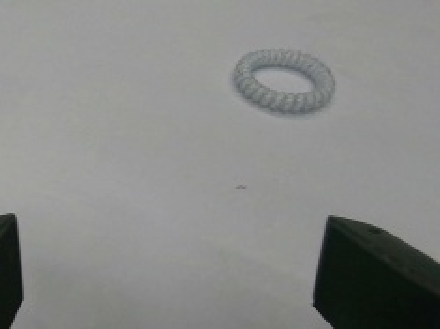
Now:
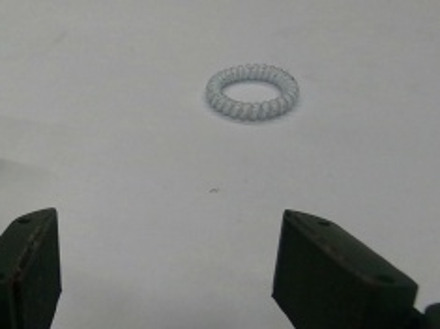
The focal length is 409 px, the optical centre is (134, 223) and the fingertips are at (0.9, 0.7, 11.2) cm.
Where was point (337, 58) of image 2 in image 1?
[374, 56]
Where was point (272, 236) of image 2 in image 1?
[310, 240]
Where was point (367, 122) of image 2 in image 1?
[405, 129]
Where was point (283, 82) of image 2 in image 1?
[318, 75]
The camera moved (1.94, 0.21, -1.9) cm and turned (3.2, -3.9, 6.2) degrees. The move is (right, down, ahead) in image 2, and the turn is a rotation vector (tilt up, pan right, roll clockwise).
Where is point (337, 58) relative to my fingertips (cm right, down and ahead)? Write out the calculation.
Same point in image 1: (374, 56)
Lens distortion: small
Without the rotation = (374, 56) rotated by (-3.2, 3.9, -6.2) degrees = (388, 49)
Disparity in x = 388 - 337 = 51 px
Pixels from centre = 388 - 134 = 254 px
Depth = (focal length * move right - pixels from centre * move ahead) / disparity = (409 * 1.94 - 254 * (-1.9)) / 51 = (793.46 - (-482.6)) / 51 = 1276.06 / 51 = 25.0 cm
Right of the camera ~ 12.6 cm
Down from the camera ~ -10.3 cm
Offset = (right, down, depth) - fingertips = (12.6, -10.3, 25.0) - (0.9, 0.7, 11.2) = (11.7, -11.0, 13.8) cm
If I closed now, would that point be between the fingertips? no
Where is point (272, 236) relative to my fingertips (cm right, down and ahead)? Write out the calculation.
Same point in image 1: (310, 240)
Lens distortion: small
Without the rotation = (310, 240) rotated by (-3.2, 3.9, -6.2) degrees = (347, 242)
Disparity in x = 347 - 272 = 75 px
Pixels from centre = 347 - 134 = 213 px
Depth = (focal length * move right - pixels from centre * move ahead) / disparity = (409 * 1.94 - 213 * (-1.9)) / 75 = (793.46 - (-404.7)) / 75 = 1198.16 / 75 = 16.0 cm
Right of the camera = (x - centre x) * depth / focal length = (272 - 134) * 16.0 / 409 = 5.4 cm
Down from the camera = (y - centre y) * depth / focal length = (236 - 223) * 16.0 / 409 = 0.5 cm
Offset = (right, down, depth) - fingertips = (5.4, 0.5, 16.0) - (0.9, 0.7, 11.2) = (4.5, -0.2, 4.8) cm
If I closed now, would that point be between the fingertips? no
